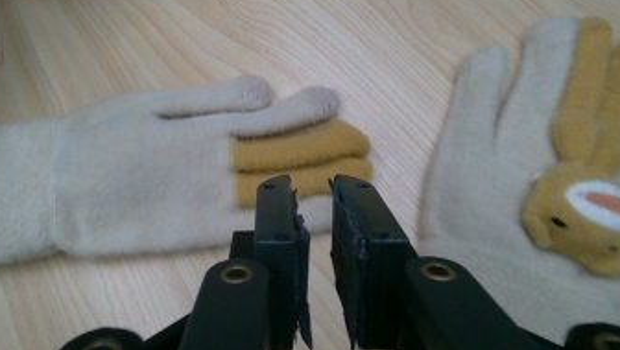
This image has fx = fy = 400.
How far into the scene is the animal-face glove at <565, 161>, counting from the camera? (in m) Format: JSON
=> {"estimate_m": 0.187}
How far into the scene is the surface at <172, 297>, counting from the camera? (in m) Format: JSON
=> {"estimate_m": 0.178}
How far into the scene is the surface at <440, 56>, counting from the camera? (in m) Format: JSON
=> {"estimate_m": 0.231}
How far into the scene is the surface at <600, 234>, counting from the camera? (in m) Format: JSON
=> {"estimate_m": 0.164}
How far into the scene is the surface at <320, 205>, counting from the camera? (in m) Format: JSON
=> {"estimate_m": 0.193}
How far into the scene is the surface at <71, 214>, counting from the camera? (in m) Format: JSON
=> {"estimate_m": 0.168}
